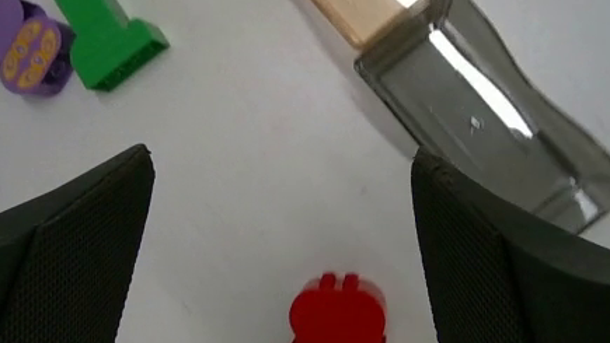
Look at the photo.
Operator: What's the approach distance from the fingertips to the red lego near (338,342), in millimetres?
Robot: 20 mm
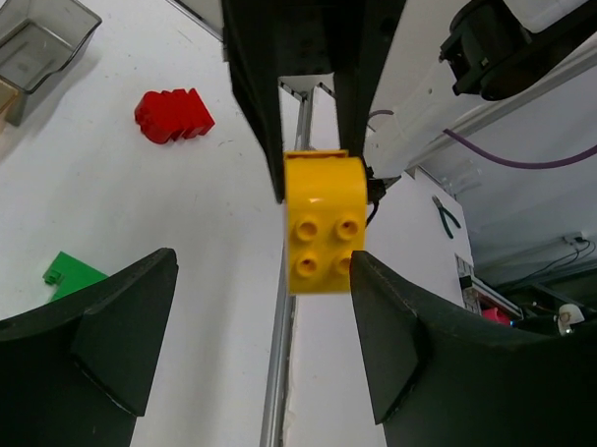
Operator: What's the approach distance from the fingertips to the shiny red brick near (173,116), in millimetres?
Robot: 347 mm
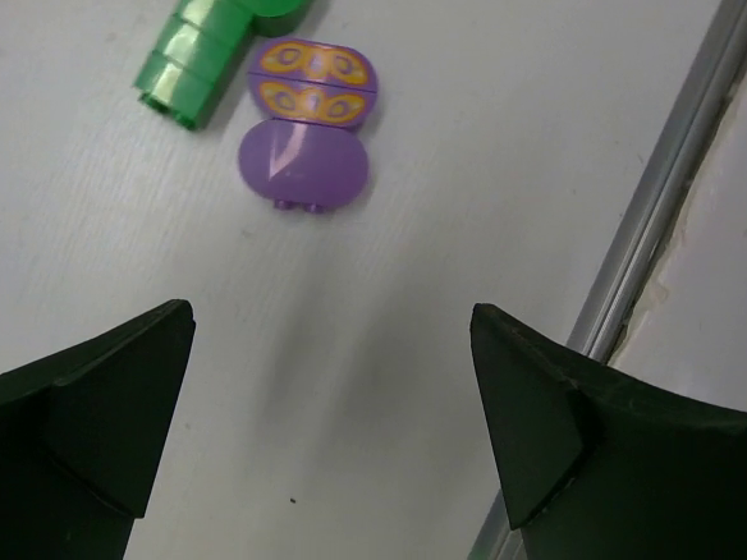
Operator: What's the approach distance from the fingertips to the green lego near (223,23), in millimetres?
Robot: 150 mm
